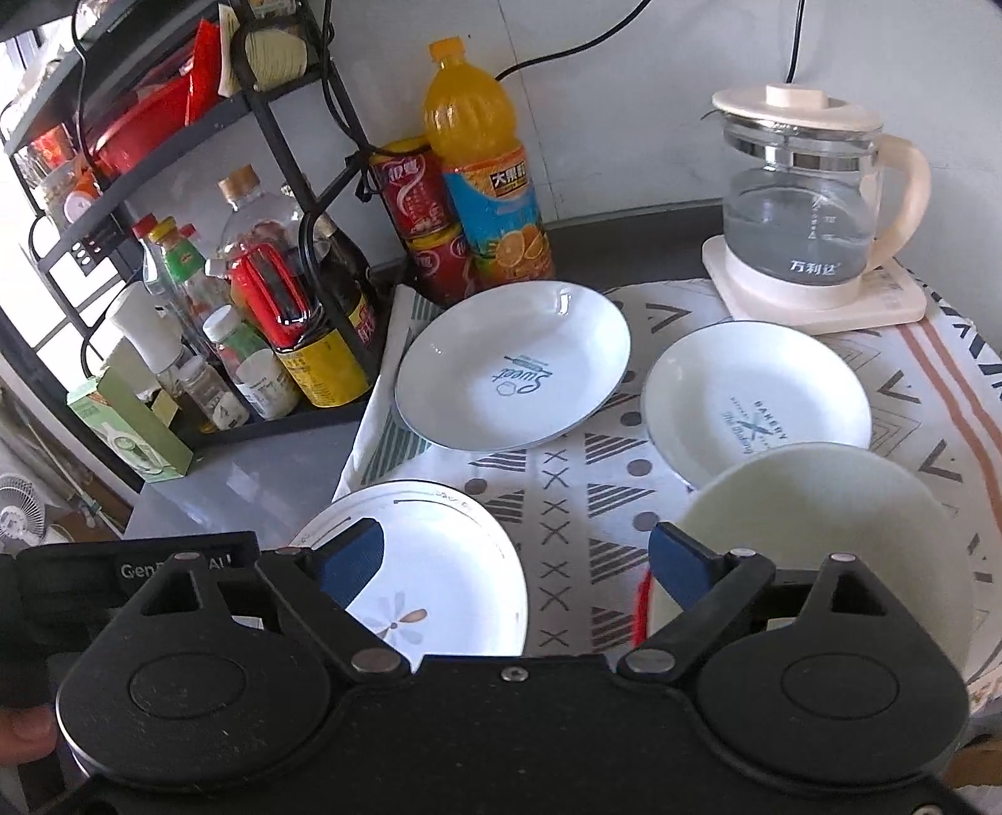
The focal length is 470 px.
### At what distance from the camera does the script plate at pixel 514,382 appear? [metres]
It's about 0.409 metres away.

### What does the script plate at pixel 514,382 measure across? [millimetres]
roughly 201 millimetres

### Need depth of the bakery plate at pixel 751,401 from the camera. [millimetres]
Around 330 millimetres.

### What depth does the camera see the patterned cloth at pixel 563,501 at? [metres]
I'd say 0.320 metres.

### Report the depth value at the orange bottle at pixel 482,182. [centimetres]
Approximately 37.8 centimetres.

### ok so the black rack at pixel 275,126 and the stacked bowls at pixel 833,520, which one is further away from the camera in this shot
The black rack is the more distant one.

